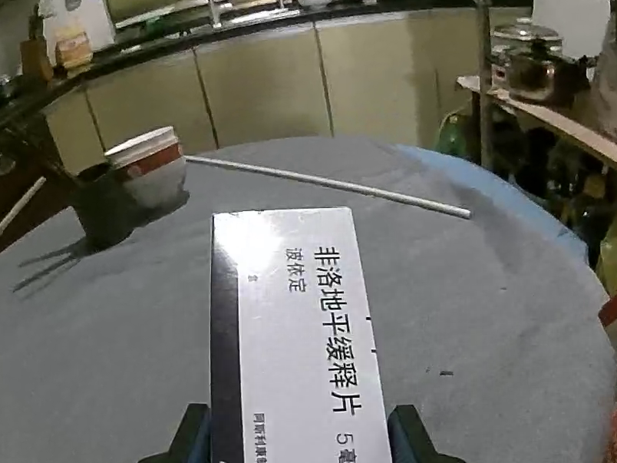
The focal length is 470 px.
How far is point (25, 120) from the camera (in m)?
1.05
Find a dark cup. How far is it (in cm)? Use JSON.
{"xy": [103, 207], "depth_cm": 60.7}
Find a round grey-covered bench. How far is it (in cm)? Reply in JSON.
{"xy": [114, 384], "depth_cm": 41.2}
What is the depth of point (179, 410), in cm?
37.7
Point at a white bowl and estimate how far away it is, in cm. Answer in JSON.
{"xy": [153, 169], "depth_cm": 62.8}
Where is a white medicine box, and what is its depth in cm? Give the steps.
Pixel: (298, 384)
Opposite edges: (213, 426), (386, 418)
Apparent size = sqrt((386 - 213)**2 + (426 - 418)**2) = 173 px
Physical size ~ 4.3 cm
Depth = focal length * physical size / apparent size = 470 * 4.3 / 173 = 11.7 cm
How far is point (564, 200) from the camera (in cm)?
93.3
